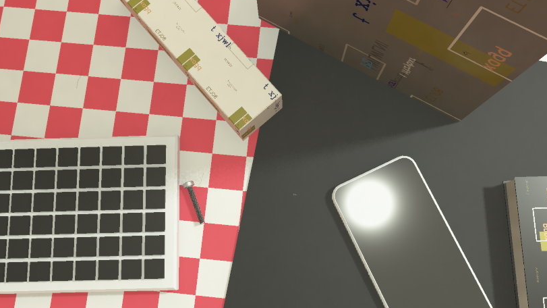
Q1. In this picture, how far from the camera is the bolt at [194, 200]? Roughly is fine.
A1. approximately 47 centimetres

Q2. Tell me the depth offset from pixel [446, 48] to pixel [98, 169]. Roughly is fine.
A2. approximately 9 centimetres

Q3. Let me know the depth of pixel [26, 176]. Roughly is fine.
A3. approximately 46 centimetres

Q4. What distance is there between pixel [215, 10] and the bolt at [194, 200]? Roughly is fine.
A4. approximately 18 centimetres

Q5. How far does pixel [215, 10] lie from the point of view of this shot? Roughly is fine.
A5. approximately 50 centimetres

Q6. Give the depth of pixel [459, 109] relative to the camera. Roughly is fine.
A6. approximately 45 centimetres

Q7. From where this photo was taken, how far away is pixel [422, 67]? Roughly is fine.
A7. approximately 42 centimetres

